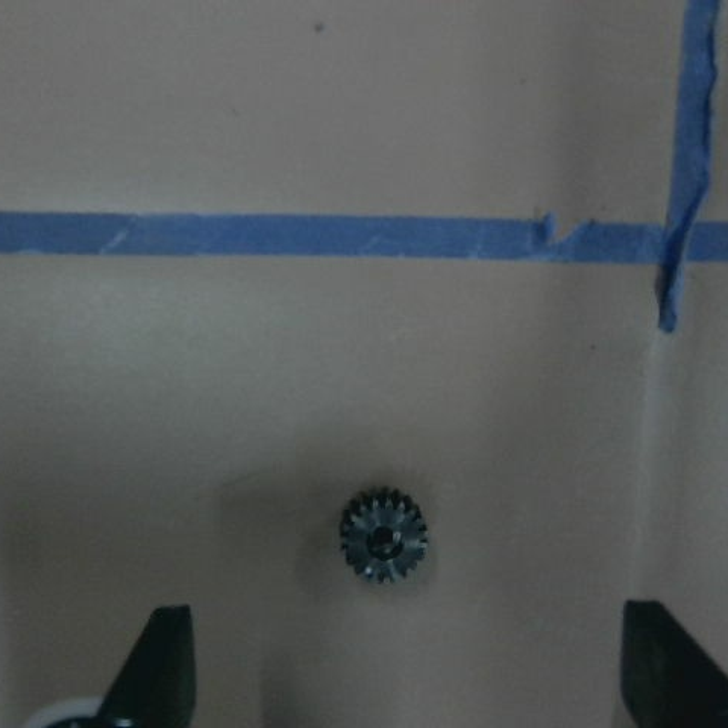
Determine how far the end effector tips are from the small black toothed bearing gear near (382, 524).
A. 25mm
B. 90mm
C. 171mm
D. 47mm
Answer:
A. 25mm
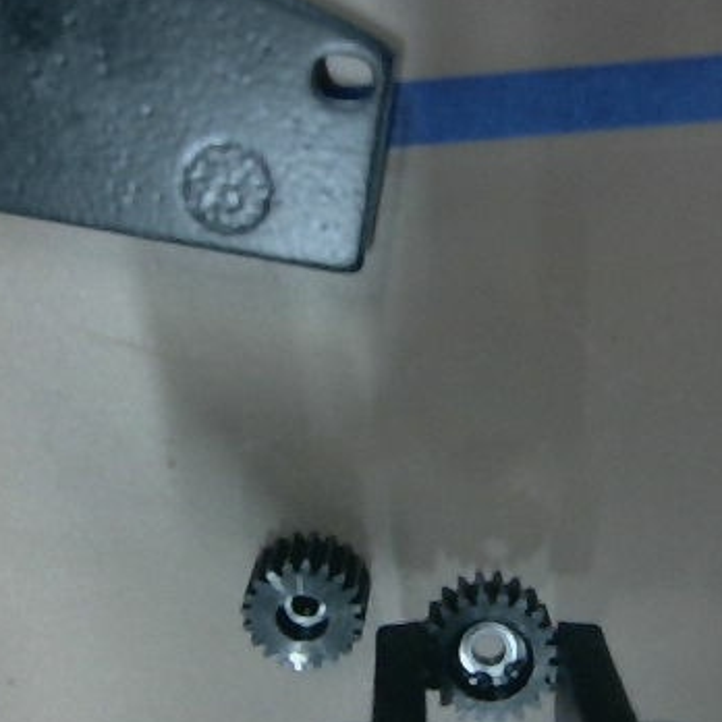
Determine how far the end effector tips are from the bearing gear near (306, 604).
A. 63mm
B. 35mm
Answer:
B. 35mm
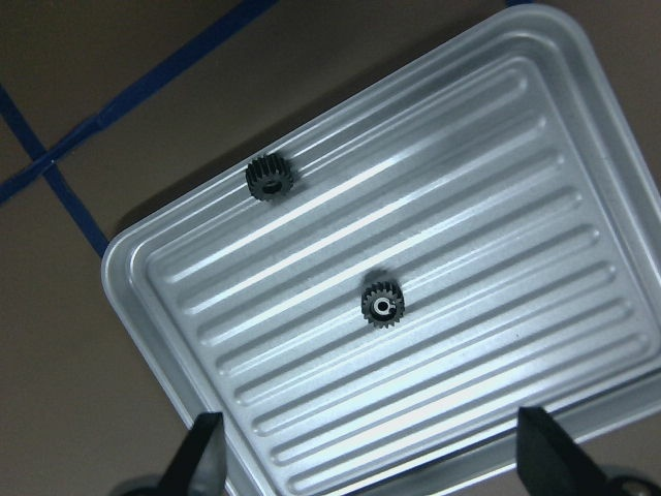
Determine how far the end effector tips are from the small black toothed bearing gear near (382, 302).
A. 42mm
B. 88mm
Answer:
B. 88mm
